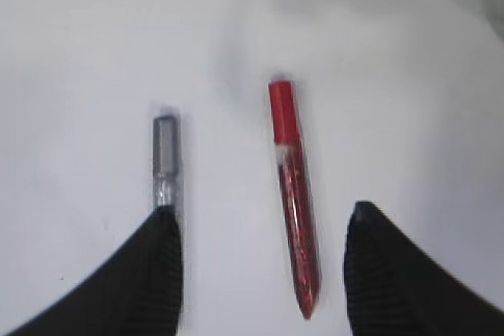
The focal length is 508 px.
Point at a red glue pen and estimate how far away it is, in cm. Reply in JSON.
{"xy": [291, 191], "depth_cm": 26.0}
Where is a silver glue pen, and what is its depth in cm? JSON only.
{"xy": [164, 160], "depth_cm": 26.8}
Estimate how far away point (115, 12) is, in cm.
27.2
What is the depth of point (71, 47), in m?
0.28
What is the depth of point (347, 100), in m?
0.26
